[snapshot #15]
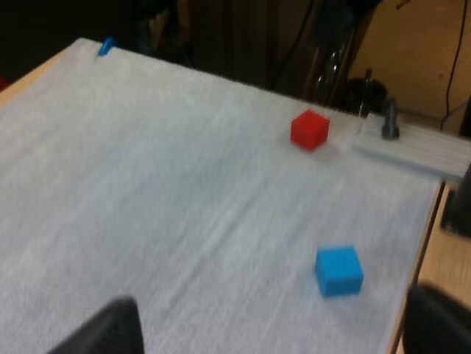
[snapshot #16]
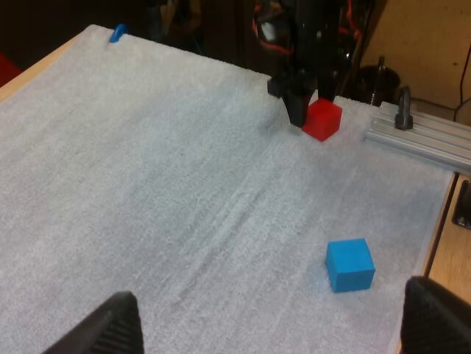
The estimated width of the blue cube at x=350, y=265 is 5 centimetres.
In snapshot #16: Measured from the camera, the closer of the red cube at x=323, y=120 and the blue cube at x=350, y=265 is the blue cube.
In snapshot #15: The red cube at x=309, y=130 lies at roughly 55 centimetres from the camera.
